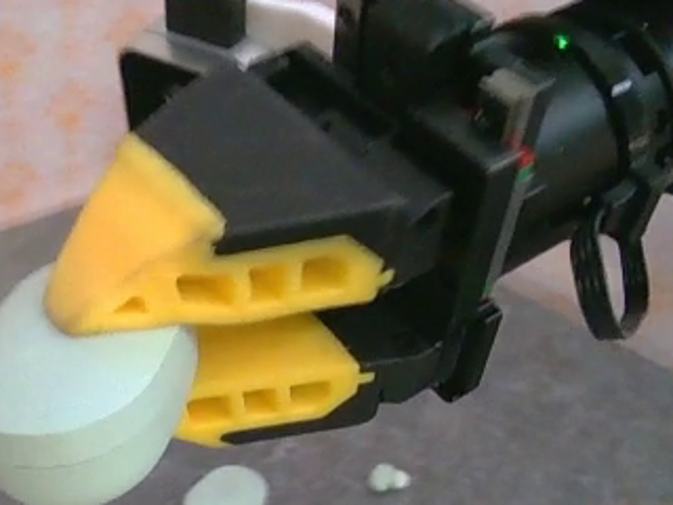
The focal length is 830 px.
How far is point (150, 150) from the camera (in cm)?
16.5
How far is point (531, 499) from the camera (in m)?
0.57
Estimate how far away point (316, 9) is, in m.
0.22
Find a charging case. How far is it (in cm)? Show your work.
Location: (51, 428)
Edge pixels: (19, 501), (95, 337)
Apparent size = √((95 - 19)² + (501 - 337)²) = 181 px
True size ≈ 3.4 cm
Distance from the camera = focal length × true size / apparent size = 830 × 3.4 / 181 = 15.6 cm
